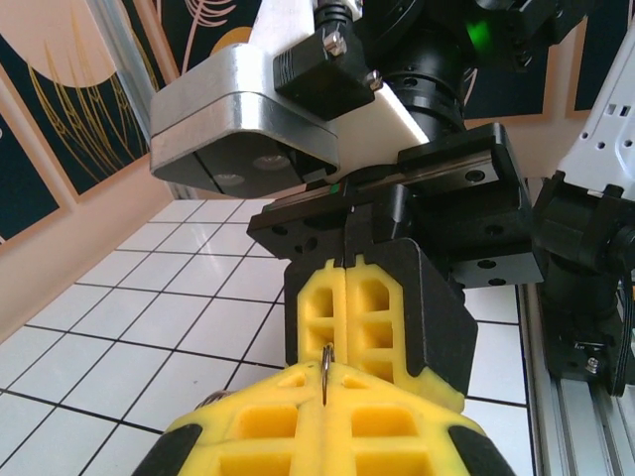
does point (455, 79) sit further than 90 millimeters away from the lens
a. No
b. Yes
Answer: b.
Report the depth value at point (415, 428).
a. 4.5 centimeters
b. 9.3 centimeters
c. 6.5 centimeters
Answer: c.
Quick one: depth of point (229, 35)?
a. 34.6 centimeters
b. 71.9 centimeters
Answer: b.
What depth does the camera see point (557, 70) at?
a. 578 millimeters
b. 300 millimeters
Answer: a.
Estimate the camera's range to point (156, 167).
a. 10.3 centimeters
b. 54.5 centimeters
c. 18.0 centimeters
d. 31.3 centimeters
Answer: a.
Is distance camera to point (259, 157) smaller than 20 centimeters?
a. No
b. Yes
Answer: b.
